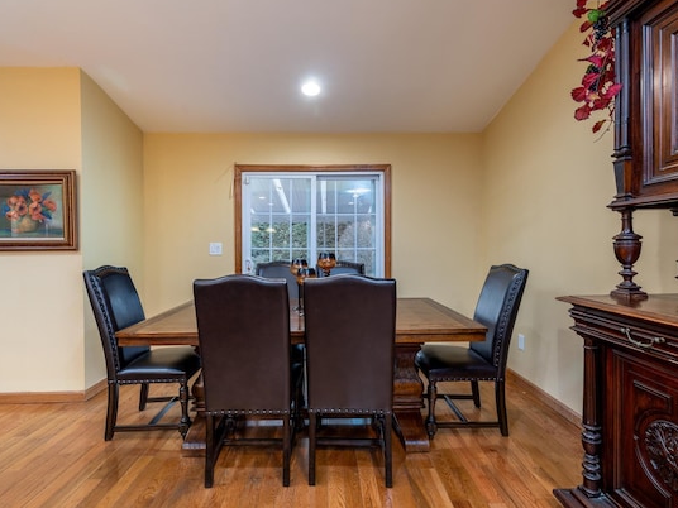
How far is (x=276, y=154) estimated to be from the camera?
3.58m

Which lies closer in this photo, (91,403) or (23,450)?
(23,450)

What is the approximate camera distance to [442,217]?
367cm

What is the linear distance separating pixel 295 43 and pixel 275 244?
1.87 metres

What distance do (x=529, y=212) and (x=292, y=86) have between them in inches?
84.5

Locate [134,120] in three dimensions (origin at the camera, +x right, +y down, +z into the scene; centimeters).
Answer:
(-195, -127, 329)

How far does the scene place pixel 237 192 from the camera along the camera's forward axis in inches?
140

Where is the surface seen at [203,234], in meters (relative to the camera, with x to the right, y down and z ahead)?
(-1.40, -0.20, 3.56)

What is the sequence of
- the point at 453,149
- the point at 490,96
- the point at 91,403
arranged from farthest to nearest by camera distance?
the point at 453,149 > the point at 490,96 > the point at 91,403

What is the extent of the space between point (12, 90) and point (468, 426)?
390cm

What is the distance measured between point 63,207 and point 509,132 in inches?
142

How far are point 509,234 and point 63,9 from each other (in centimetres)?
358

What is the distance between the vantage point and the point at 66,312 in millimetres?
2563

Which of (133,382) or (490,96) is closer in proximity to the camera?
(133,382)

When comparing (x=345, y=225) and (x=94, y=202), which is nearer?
(x=94, y=202)

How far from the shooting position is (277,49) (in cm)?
247

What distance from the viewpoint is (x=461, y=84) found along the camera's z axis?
2.89 meters

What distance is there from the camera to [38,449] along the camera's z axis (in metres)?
1.96

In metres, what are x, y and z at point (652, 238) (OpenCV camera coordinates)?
(1.55, -0.08, 1.78)

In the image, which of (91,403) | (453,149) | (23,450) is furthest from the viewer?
(453,149)

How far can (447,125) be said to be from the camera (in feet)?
11.5

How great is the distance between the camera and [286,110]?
318 cm

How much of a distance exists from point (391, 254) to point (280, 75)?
195cm
